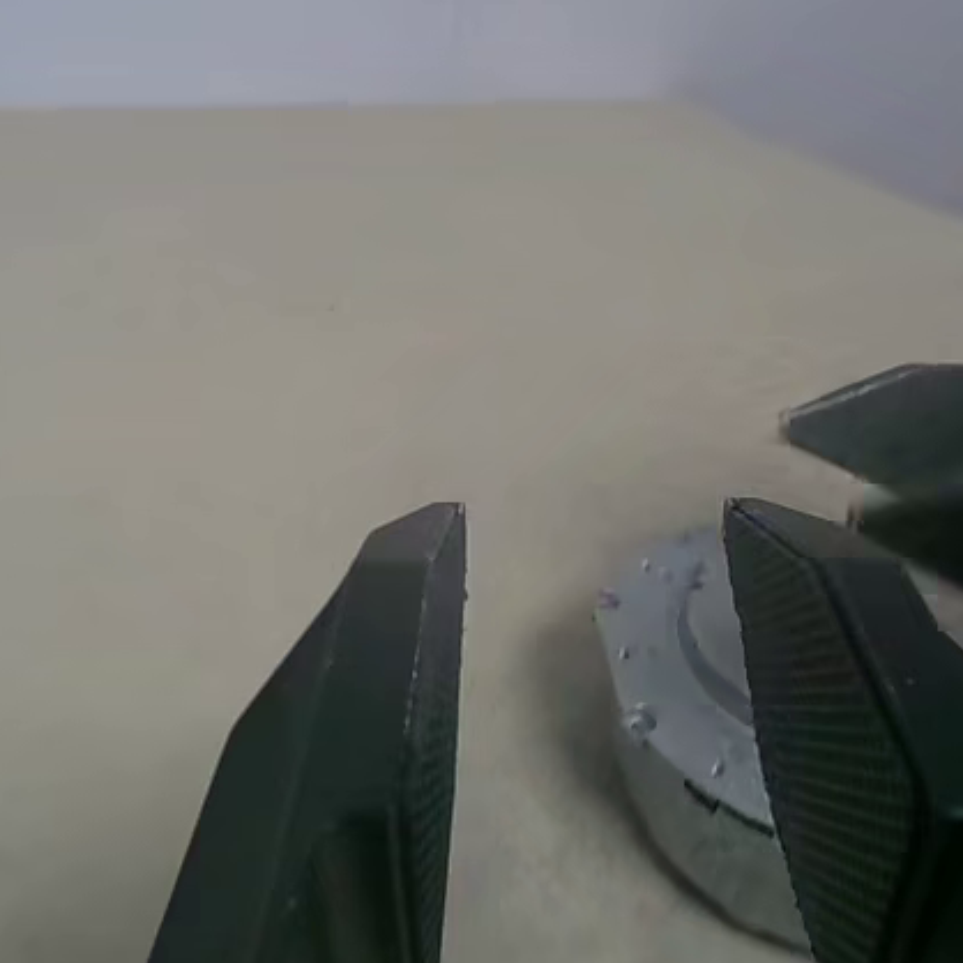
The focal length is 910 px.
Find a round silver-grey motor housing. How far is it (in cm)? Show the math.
Position in the image: (666, 618)
Edges: (648, 551), (728, 918)
Apparent span = √((728 - 648)² + (918 - 551)²) = 376 px
Real span ≈ 7.5 cm
Depth = focal length · real span / apparent span = 910 · 7.5 / 376 = 18.2 cm
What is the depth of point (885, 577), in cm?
7.8
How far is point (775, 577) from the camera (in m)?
0.087
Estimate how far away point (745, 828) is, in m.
0.154
